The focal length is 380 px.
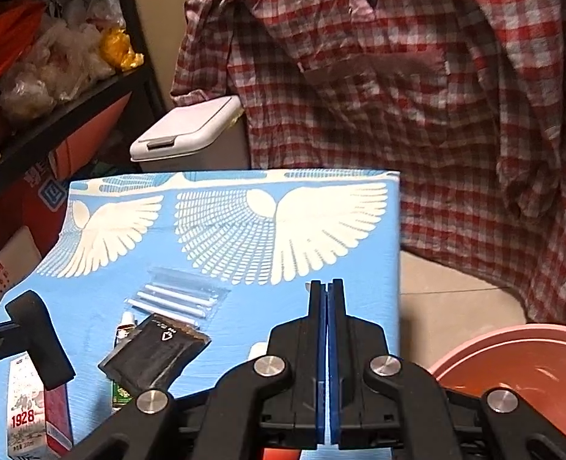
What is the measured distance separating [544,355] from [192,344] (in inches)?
12.93

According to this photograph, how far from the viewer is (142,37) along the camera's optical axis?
0.767 m

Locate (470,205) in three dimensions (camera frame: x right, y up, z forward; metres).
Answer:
(0.337, 0.040, 0.619)

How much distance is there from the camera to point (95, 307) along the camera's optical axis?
1.238ft

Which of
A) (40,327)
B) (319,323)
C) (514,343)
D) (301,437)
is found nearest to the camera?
(301,437)

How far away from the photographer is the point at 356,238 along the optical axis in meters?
0.378

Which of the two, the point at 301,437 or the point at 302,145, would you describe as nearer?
the point at 301,437

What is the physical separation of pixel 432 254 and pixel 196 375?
588mm

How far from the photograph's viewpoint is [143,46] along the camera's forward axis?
2.555 ft

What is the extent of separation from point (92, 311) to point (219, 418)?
37.1 cm

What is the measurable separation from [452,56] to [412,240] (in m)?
0.402

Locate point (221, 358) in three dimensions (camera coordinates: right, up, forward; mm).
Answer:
(-53, -107, 299)

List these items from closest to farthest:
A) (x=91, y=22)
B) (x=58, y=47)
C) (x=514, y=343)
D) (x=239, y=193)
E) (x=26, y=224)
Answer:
(x=514, y=343) → (x=239, y=193) → (x=26, y=224) → (x=58, y=47) → (x=91, y=22)

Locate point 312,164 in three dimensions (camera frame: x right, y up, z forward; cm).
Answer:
(6.6, 15.0, 85.6)

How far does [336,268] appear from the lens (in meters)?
0.350

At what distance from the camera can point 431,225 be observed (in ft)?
2.322

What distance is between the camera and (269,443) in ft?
0.231

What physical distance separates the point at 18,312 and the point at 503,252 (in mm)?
696

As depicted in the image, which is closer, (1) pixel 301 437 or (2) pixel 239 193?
(1) pixel 301 437

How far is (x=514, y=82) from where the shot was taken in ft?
1.205

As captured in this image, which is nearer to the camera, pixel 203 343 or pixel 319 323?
pixel 319 323

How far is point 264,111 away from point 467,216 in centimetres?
47.6

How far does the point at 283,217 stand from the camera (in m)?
0.434
